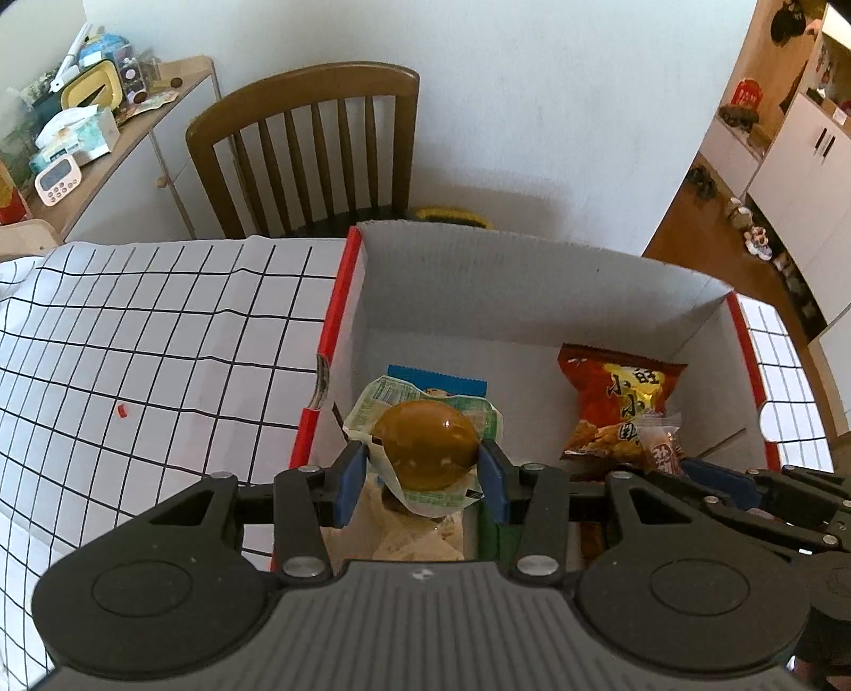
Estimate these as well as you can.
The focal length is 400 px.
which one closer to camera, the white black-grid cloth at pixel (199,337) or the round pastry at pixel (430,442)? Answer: the round pastry
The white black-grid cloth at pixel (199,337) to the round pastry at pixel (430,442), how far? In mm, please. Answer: 265 millimetres
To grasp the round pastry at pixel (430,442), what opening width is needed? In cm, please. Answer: 3.3 centimetres
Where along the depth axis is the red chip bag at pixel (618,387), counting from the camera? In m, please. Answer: 0.245 metres
